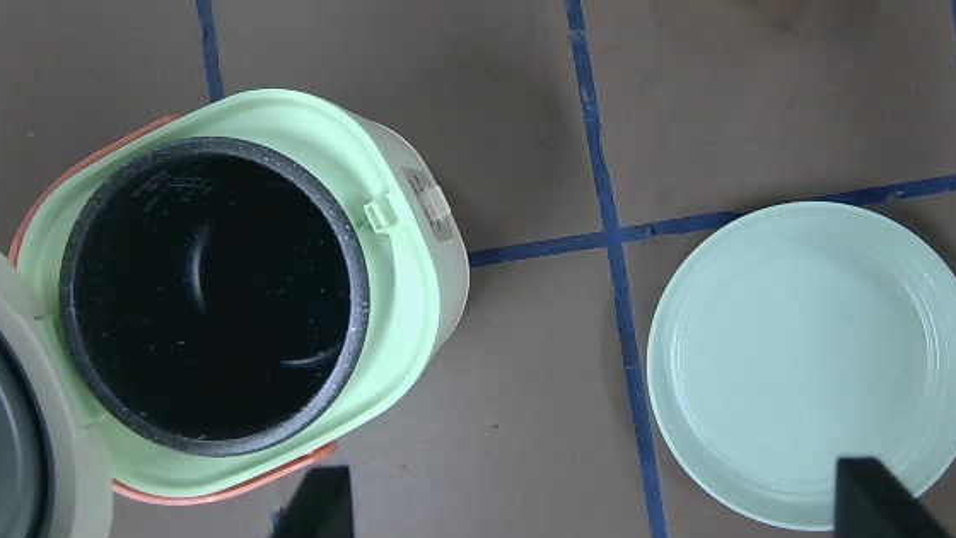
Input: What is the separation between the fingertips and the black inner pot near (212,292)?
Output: 0.357 m.
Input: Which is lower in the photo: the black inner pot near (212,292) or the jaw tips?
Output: The jaw tips.
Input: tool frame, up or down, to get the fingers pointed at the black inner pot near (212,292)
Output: Down.
